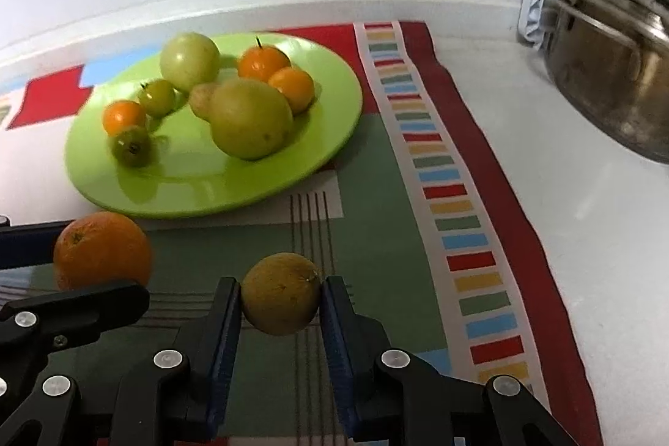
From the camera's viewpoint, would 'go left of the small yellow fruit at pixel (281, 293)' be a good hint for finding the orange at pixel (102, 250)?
yes

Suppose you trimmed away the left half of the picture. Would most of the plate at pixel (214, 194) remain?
no

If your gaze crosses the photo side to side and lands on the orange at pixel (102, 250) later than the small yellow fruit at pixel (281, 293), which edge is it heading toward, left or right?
left

